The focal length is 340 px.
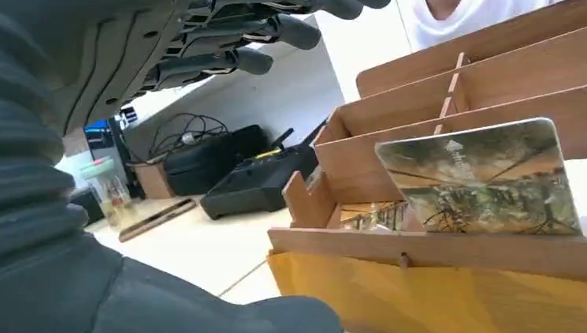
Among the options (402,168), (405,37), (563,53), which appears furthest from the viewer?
(405,37)

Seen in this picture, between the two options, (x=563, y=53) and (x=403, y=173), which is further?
(x=563, y=53)

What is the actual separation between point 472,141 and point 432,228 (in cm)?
5.0

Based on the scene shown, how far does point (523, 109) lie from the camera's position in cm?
15.7

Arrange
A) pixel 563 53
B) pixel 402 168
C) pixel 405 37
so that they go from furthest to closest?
pixel 405 37
pixel 563 53
pixel 402 168

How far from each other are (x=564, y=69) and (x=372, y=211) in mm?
143

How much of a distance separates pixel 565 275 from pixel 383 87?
21.1 centimetres

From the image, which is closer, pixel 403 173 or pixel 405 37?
pixel 403 173

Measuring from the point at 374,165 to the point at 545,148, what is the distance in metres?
0.146

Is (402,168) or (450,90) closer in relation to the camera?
(402,168)

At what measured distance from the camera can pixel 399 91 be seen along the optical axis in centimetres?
24.9

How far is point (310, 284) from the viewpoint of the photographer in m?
0.205

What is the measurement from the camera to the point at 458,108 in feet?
0.677

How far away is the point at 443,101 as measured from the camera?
229 mm

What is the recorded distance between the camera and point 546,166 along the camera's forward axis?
95mm

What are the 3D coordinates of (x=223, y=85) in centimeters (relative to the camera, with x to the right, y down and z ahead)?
(-17.7, -20.6, 88.0)

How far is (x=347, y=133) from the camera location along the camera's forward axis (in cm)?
29.1

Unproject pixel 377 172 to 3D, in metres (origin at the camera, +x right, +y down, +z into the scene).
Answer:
(0.059, 0.004, 0.238)

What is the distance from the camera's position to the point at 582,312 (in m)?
0.105

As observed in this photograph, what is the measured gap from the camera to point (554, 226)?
0.104m

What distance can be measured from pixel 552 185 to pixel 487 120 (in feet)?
0.273

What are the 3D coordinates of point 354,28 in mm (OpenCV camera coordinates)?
(84, -190, 461)
